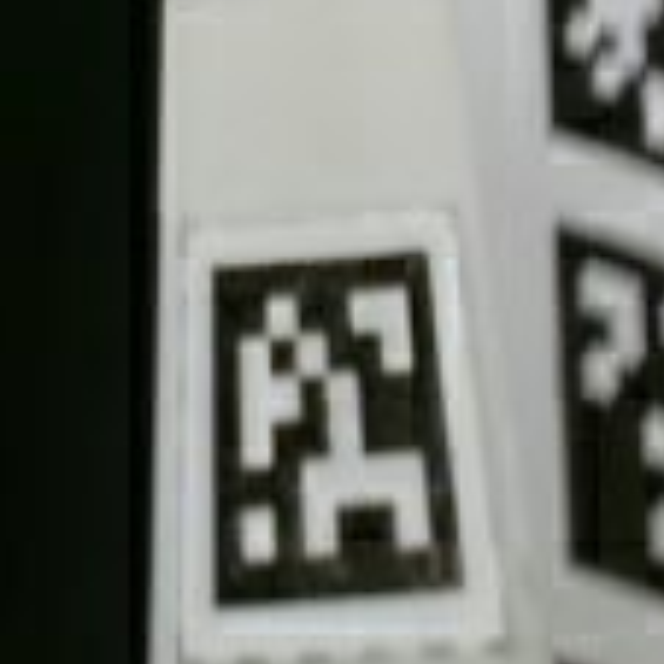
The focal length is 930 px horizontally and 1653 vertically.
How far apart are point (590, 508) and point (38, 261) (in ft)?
0.35

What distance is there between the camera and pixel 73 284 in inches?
6.55

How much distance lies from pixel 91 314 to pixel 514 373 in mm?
81

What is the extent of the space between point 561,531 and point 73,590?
0.287ft

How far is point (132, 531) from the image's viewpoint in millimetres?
153

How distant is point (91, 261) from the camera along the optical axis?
0.17 metres

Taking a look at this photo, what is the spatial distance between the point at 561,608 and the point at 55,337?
94 millimetres

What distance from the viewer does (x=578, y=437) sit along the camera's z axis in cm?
18.2

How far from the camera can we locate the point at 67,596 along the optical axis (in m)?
0.15

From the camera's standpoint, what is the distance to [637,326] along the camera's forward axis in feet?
0.64

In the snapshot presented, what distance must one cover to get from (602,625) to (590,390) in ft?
0.10

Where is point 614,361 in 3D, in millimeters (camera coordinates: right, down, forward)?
(57, 3, 190)

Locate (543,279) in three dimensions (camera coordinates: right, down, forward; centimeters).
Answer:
(4.3, -0.6, 19.3)

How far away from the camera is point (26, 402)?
0.16 metres

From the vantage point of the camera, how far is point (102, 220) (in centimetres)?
17.3

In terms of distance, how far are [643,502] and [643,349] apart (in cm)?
2.2

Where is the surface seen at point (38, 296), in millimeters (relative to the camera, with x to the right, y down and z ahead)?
(-53, -4, 164)

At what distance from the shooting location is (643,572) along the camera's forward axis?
0.572 ft
